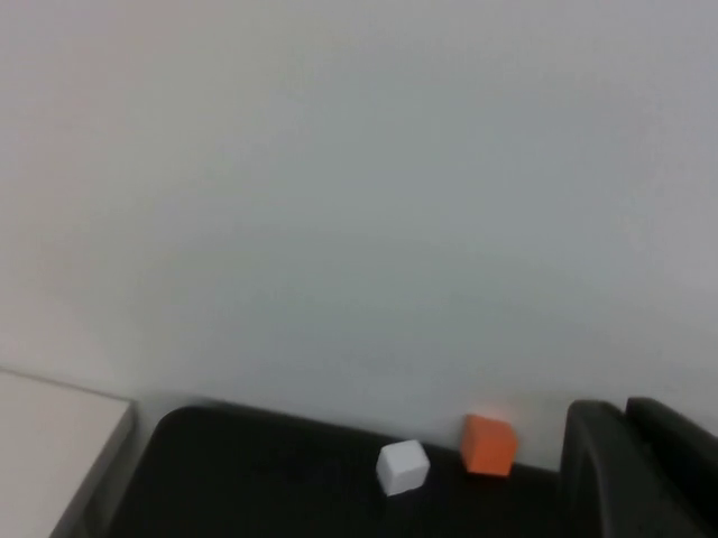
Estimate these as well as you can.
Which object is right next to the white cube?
The orange cube is next to the white cube.
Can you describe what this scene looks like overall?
A dark surface with two small cubes on it, one white and one orange, stands in front of a plain pale wall. Part of a light-coloured flat surface shows at the lower left, and dark gripper fingers poke in at the lower right.
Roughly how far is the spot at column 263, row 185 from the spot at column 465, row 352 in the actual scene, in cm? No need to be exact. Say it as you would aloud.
Twenty-two centimetres.
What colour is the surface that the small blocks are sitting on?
The surface under the blocks is black.
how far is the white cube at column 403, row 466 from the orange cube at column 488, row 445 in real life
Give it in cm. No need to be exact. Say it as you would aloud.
Eight centimetres.
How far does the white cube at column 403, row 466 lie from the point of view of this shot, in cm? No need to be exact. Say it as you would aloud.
Fifty-seven centimetres.
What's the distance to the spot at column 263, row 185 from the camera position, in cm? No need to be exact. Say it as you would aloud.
Fifty centimetres.
